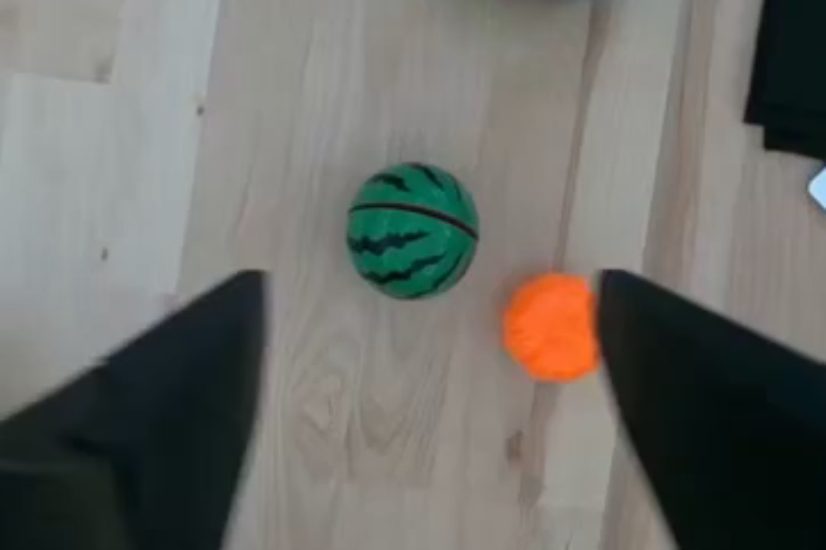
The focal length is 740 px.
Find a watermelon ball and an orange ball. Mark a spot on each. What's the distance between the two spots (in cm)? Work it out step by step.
Watermelon ball: at (414, 211), depth ≈ 31.6 cm
Orange ball: at (551, 336), depth ≈ 34.0 cm
Gap across the image ≈ 8.7 cm
Depth gap = 34.0 − 31.6 = 2.4 cm
Total distance = √(gap across the image² + depth gap²) = √(8.7² + 2.4²) = 9.0 cm
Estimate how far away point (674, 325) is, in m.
0.09
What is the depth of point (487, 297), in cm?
37.4
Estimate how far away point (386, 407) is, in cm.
37.0
